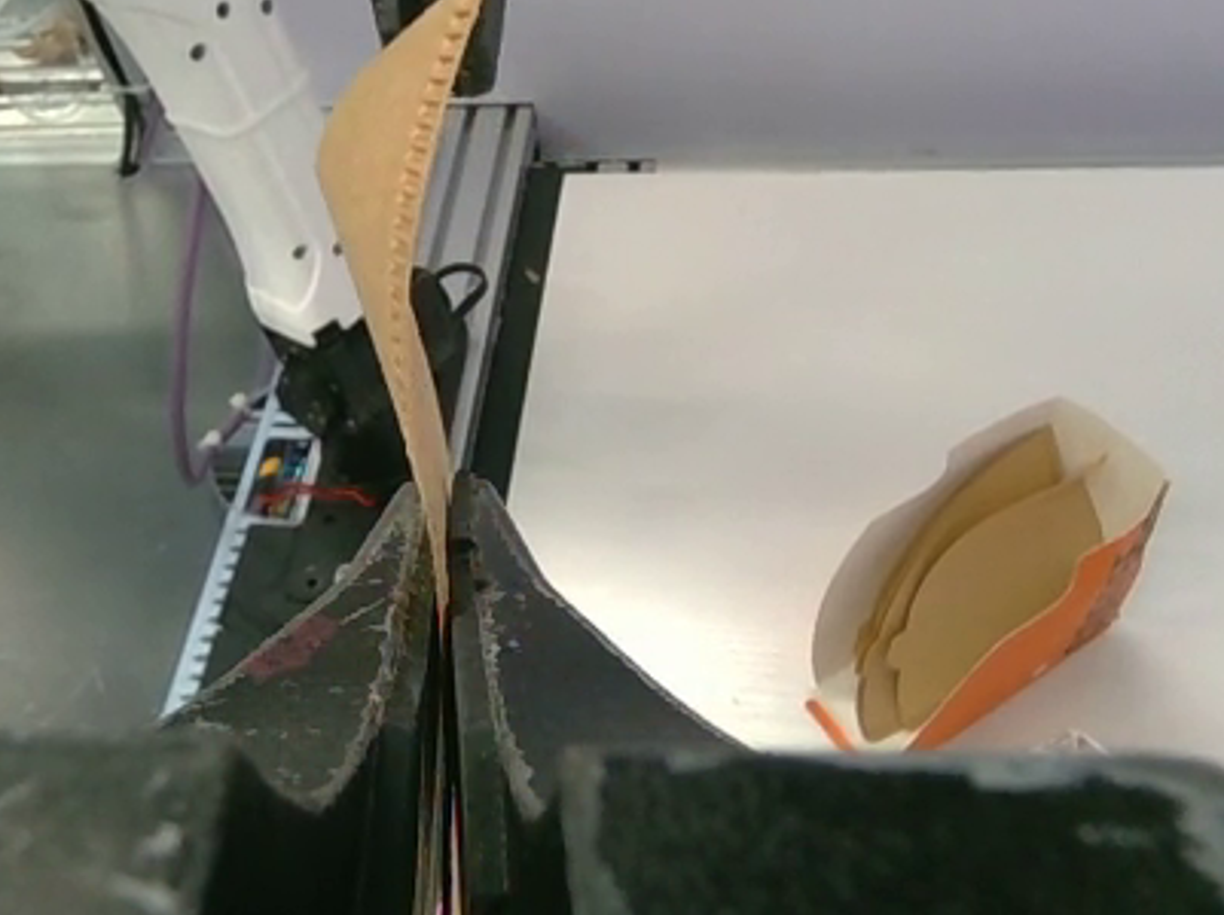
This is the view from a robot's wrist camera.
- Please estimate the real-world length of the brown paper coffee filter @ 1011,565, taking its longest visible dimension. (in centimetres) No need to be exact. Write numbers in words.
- Eleven centimetres.
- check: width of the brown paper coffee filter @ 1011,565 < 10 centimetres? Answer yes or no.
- Yes.
